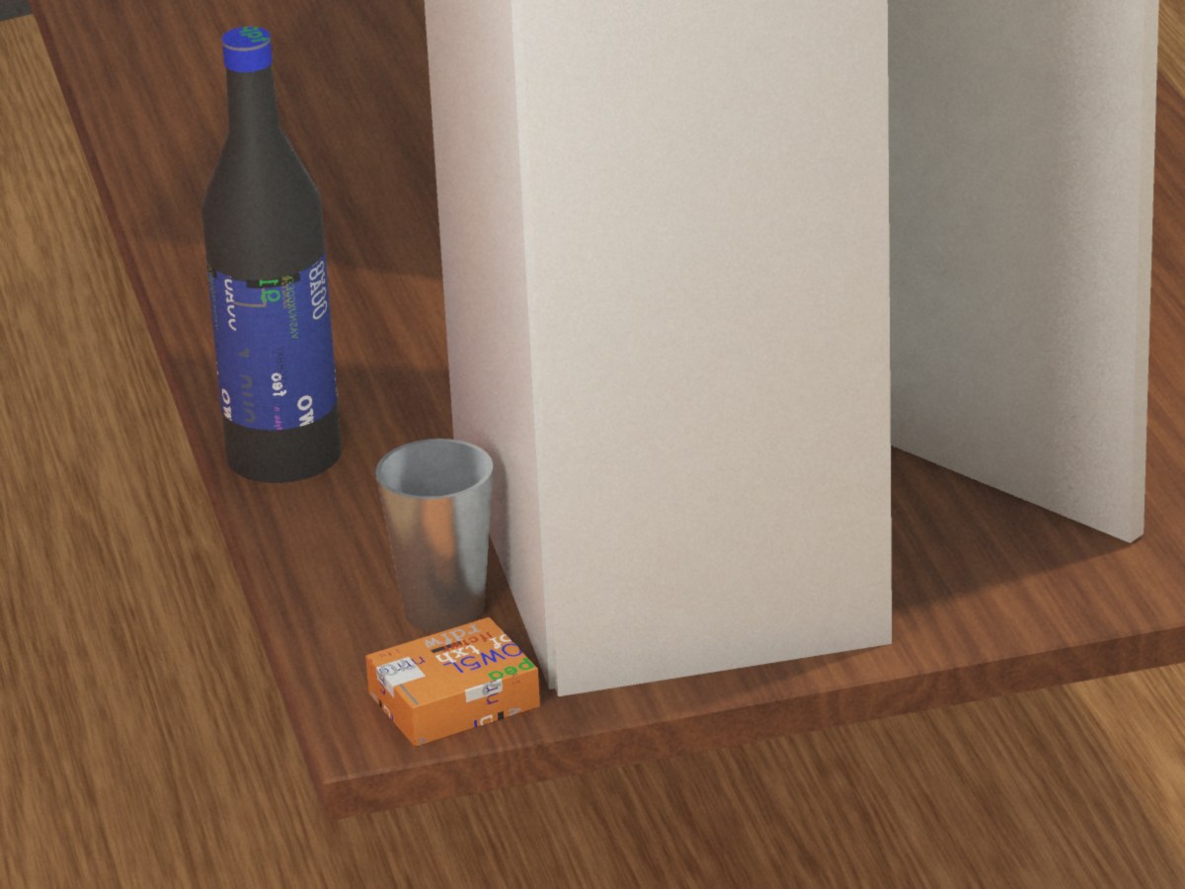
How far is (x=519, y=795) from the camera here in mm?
3595

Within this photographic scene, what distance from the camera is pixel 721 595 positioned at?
2.544m

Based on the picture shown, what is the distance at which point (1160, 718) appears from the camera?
3.654 meters

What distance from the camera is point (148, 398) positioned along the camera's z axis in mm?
4200

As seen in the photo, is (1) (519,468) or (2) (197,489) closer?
(1) (519,468)

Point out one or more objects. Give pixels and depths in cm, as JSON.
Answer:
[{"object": "bottle", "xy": [268, 284], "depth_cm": 270.7}]

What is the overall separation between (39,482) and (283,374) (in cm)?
137.1

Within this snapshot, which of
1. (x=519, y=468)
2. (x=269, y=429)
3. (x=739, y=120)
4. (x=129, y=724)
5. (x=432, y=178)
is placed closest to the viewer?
(x=739, y=120)

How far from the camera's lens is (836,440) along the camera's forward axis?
8.228 ft

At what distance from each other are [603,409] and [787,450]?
118 mm

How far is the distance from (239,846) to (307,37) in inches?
26.84

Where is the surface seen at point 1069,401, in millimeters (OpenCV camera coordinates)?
(296, -27, 2656)

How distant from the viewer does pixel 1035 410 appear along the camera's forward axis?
105.52 inches

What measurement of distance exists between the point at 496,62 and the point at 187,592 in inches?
61.07

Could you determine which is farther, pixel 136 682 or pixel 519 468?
pixel 136 682

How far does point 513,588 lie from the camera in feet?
8.689

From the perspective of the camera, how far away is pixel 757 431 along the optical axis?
8.179 ft

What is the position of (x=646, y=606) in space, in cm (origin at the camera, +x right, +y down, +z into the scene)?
(3.2, 9.6, 253.7)
